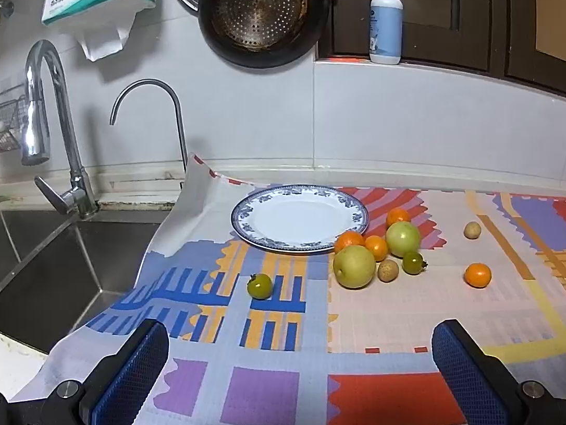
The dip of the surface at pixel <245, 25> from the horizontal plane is 85°.
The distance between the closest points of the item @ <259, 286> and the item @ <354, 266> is 7.4 centimetres.
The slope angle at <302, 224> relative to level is 1°.
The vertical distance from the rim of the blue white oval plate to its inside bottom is 1.3 centimetres.
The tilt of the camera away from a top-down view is 63°.
